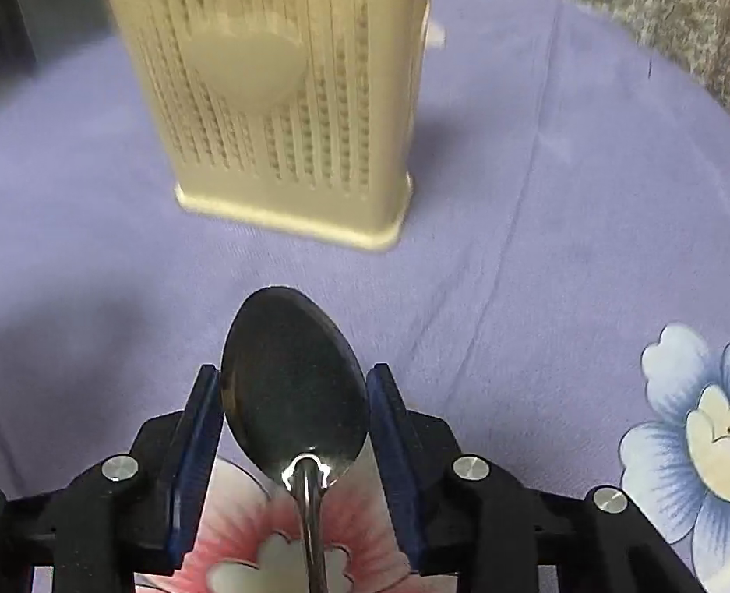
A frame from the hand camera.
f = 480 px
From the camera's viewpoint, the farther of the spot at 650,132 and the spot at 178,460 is the spot at 650,132.
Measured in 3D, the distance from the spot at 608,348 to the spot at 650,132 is 22.2 cm.
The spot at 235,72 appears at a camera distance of 18.1 cm.
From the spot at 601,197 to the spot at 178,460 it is 28.8 cm.
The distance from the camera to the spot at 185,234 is 25.2 cm.
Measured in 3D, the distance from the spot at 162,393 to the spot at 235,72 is 14.4 cm.
